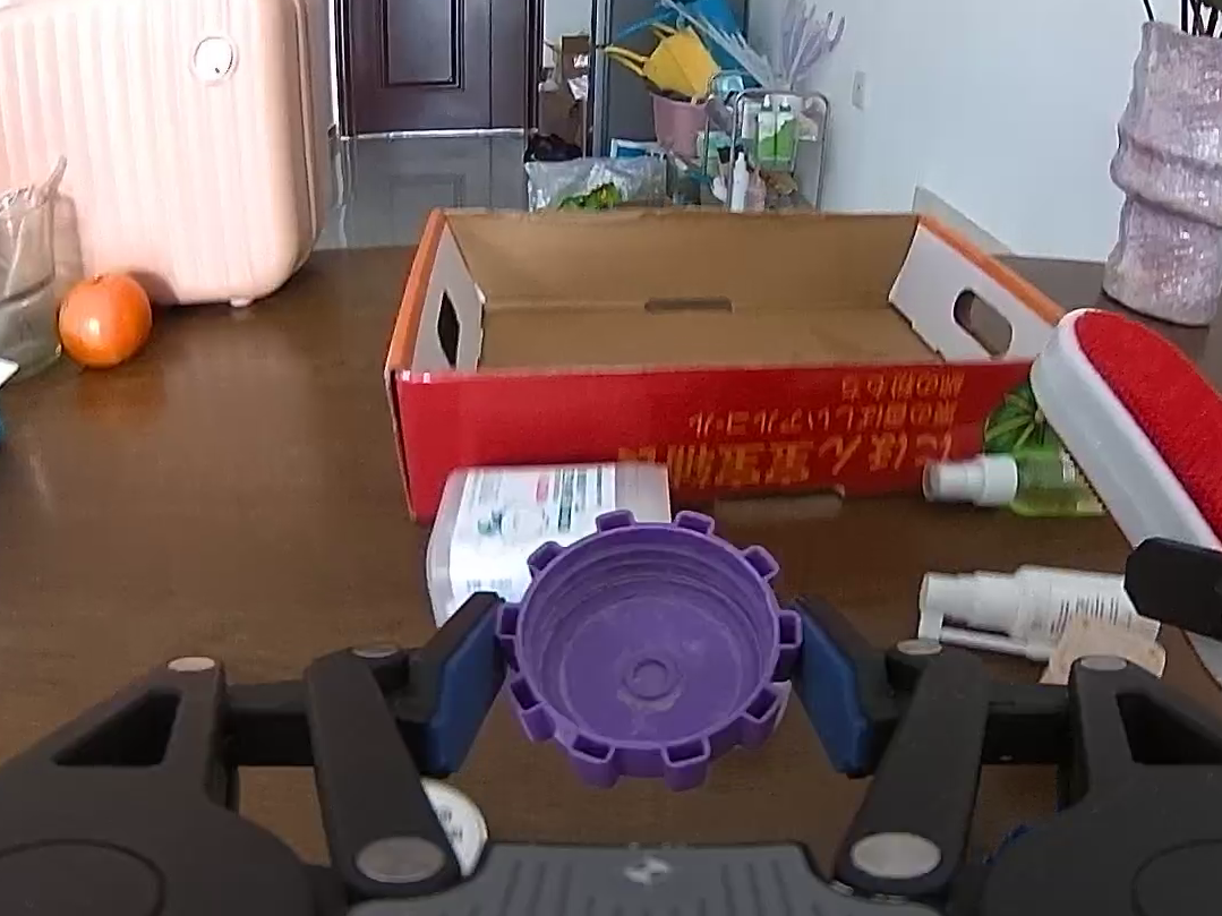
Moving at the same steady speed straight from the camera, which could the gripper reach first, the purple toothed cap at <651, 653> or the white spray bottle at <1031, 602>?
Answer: The purple toothed cap.
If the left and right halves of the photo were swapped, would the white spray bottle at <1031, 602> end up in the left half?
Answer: Yes.
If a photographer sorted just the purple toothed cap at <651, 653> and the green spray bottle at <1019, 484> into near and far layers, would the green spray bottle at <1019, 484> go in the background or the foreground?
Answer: The background.
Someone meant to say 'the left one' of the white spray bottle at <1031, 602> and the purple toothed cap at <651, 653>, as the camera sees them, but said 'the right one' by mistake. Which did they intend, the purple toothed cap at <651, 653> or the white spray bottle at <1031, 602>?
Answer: The purple toothed cap.
